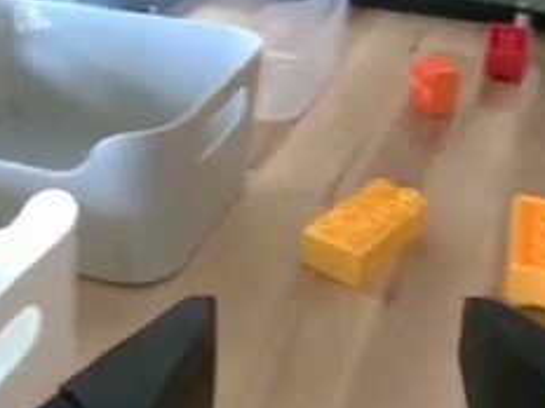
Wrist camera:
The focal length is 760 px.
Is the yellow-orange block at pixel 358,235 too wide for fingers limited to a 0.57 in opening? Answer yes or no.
yes
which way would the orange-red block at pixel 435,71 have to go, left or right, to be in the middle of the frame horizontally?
left
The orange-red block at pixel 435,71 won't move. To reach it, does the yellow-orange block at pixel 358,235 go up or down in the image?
up
